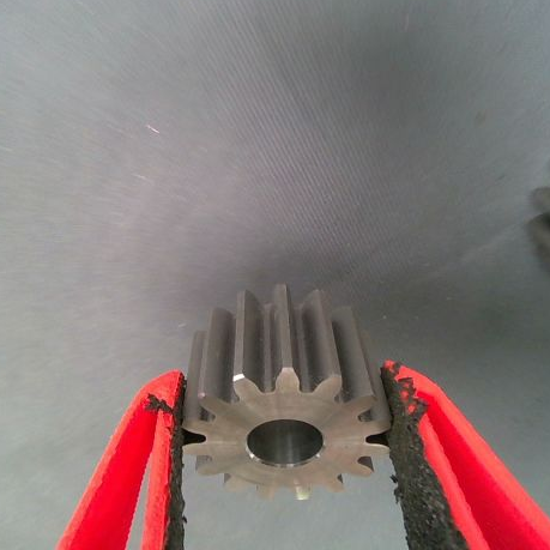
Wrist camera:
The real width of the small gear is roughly 3.7 cm.
